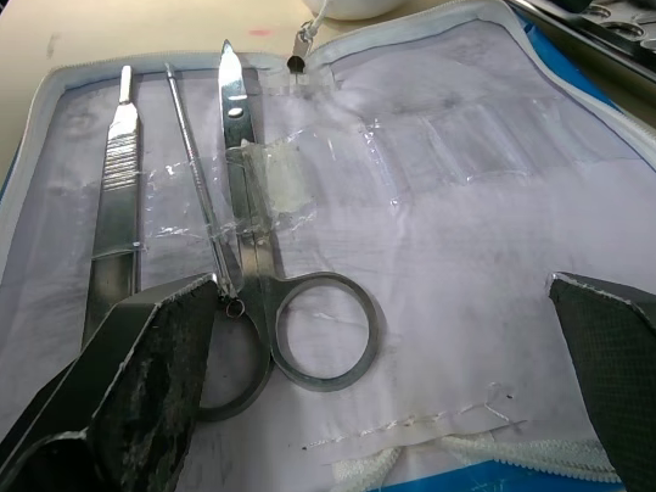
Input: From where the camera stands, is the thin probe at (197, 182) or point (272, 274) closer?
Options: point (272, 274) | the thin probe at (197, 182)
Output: point (272, 274)
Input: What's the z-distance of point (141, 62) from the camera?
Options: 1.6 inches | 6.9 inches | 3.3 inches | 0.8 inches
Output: 6.9 inches
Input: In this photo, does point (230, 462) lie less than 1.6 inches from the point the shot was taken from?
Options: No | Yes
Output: No
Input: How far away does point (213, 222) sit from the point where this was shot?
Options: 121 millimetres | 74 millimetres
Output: 121 millimetres
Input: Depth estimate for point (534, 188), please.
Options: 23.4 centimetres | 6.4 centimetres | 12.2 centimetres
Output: 12.2 centimetres
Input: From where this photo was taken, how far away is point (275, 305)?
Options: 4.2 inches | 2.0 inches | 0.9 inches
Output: 4.2 inches
